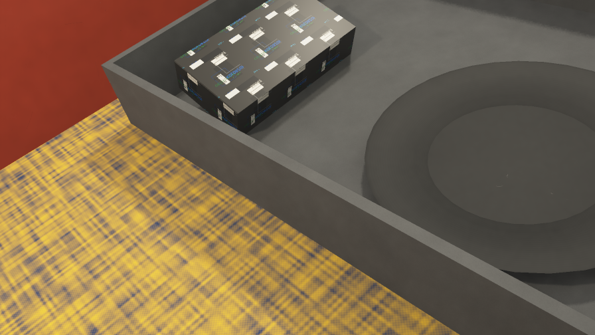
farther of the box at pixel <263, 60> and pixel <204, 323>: The box at pixel <263, 60>
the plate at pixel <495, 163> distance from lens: 44.7 centimetres
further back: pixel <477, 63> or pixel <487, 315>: Pixel <477, 63>
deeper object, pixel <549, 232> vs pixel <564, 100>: Pixel <564, 100>
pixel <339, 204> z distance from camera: 36.5 centimetres
